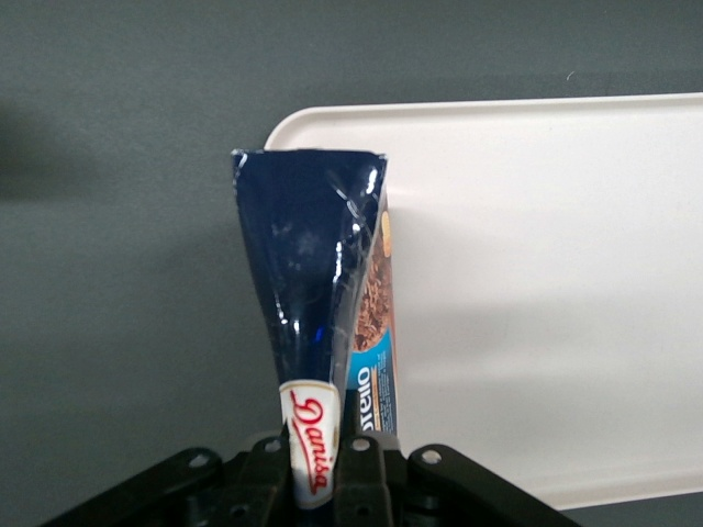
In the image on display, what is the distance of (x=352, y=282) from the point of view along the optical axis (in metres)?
0.11

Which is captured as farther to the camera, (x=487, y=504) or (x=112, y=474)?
(x=112, y=474)

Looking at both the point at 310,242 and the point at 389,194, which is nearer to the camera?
the point at 310,242

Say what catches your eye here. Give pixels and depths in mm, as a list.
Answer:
- box [313,264]: 104 mm

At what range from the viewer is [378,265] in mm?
151

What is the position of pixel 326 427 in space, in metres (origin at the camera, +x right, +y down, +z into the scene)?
(-0.007, 0.039, 0.105)

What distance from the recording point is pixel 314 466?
4.09 inches

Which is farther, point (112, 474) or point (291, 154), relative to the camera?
point (112, 474)

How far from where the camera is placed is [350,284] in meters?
0.11

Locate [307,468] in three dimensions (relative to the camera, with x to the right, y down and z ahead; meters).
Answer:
(-0.012, 0.049, 0.104)

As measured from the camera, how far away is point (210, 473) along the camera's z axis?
0.348ft

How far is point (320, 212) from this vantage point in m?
0.10

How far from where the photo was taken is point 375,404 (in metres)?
0.15

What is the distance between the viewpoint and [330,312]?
10.4 cm

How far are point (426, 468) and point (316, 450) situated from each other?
27mm

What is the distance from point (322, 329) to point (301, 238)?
0.02 m

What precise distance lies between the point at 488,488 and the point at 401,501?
0.076 feet

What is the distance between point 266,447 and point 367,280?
0.06 meters
